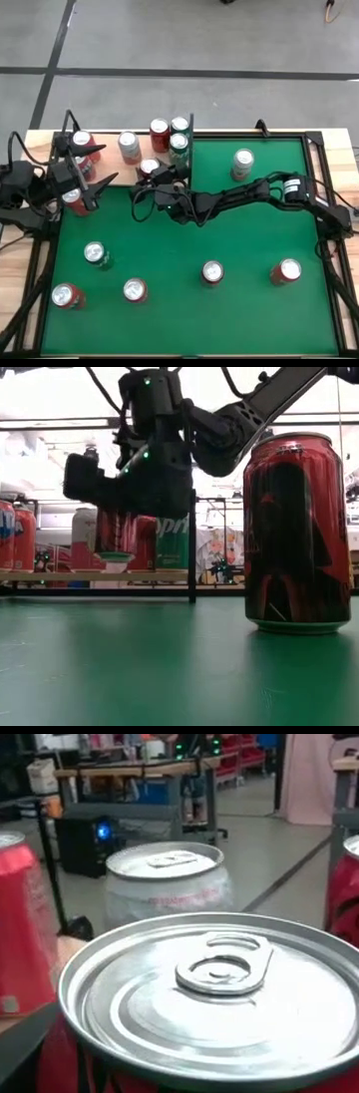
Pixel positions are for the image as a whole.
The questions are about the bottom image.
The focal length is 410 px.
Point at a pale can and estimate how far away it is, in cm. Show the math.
Location: (170, 879)
Endpoints: (105, 889), (228, 871)
Apparent span = sqrt((228 - 105)^2 + (889 - 871)^2) = 124 px
Physical span: about 5.7 cm
Distance from the camera = focal length * physical span / apparent span = 410 * 5.7 / 124 = 18.8 cm
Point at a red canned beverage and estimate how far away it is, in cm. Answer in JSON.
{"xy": [228, 1010], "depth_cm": 7.0}
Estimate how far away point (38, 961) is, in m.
0.281
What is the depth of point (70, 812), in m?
3.280
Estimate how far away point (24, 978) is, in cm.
27.8
